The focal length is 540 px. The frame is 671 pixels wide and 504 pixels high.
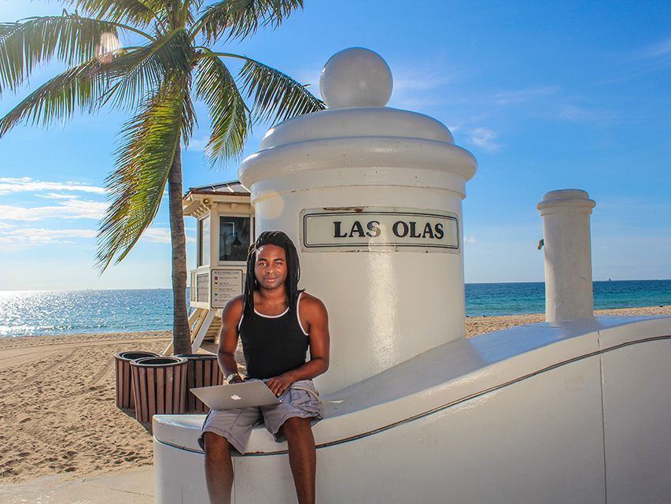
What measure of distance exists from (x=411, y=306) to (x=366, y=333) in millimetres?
255

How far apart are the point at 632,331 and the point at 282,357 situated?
149 centimetres

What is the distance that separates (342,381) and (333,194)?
92 centimetres

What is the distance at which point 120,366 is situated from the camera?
7.85 meters

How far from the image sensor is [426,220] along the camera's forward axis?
2.71 metres

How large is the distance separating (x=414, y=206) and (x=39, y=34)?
781 cm

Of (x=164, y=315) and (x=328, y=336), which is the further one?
(x=164, y=315)

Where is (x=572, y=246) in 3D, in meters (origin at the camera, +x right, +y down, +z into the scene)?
(2.06, -0.05, 4.78)

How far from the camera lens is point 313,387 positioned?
230 centimetres

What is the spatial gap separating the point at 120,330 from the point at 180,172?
39.5 meters

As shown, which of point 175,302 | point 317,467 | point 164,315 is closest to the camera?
point 317,467

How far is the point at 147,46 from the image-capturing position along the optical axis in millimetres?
7589

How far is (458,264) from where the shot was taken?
290cm

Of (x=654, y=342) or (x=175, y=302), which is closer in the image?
(x=654, y=342)

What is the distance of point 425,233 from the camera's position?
2.71 meters

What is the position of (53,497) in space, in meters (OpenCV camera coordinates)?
(-1.93, 1.67, 3.70)

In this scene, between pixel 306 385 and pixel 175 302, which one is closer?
pixel 306 385

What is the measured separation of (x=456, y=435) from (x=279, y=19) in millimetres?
9194

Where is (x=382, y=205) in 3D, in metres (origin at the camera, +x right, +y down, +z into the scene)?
(0.23, -0.23, 2.64)

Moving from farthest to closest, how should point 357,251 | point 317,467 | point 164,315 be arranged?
point 164,315 > point 357,251 > point 317,467

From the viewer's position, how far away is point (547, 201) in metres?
4.80

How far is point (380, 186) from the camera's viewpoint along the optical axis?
264 cm

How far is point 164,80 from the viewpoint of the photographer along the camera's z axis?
7.77 m
